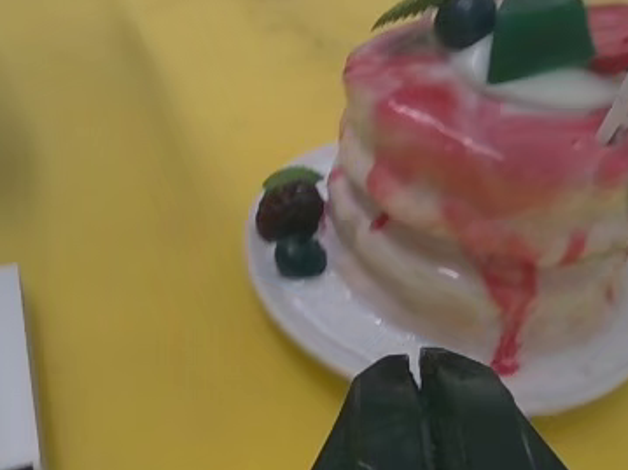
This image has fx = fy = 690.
The spot at pixel (336, 462) is how far from the camera?
Answer: 7.0 cm
Is the spot at pixel (434, 290) nearer than 20 cm to the camera or not? True or false?
Answer: true
Tell me how far into the scene the spot at pixel (459, 306) sits, measured from the camera.
Answer: 16.0 cm
How far is the spot at pixel (334, 348) to the spot at pixel (7, 364)?
Answer: 7.6 cm
What's the distance from my viewpoint to the spot at pixel (7, 364)?
Answer: 16.2 cm
From the camera, how far is the spot at pixel (112, 416)?
Answer: 16.3 cm
The spot at pixel (434, 290) and the spot at pixel (112, 416): distance?
Answer: 8.2 cm
How long would a straight line from the spot at pixel (459, 306) to the spot at pixel (607, 9) be?
Answer: 7.5 cm
